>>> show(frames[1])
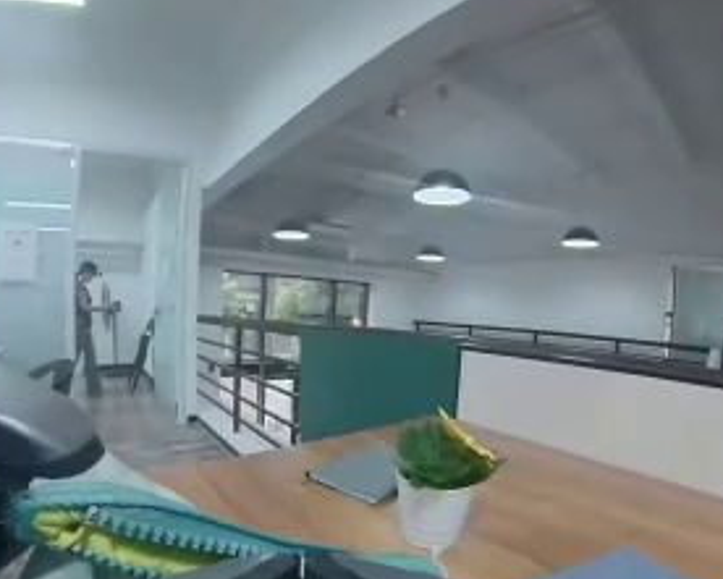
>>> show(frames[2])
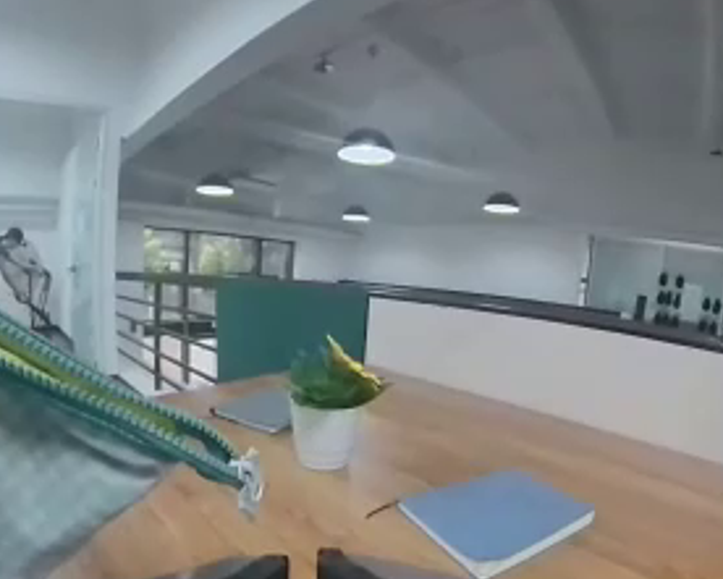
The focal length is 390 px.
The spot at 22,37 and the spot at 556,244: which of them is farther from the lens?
the spot at 556,244
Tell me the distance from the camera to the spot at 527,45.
3.34 metres
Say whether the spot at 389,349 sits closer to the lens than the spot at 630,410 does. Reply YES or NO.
NO
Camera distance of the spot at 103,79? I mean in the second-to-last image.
2.70 metres
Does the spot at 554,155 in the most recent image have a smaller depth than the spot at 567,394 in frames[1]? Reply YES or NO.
NO
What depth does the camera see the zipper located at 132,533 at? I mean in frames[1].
0.09 metres
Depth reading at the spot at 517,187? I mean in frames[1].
5.43 metres
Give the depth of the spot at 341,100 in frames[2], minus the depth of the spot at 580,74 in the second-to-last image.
1.07 metres
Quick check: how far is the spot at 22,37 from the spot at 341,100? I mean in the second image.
3.11 metres
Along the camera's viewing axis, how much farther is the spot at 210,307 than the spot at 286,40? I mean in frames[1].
2.42 metres
